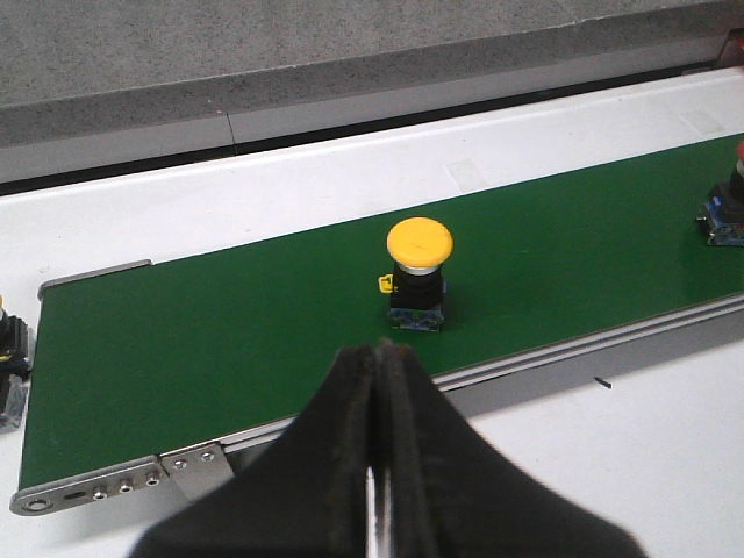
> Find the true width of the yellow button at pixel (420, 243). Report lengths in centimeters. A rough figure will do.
about 4 cm
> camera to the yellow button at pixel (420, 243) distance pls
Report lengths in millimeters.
about 329 mm
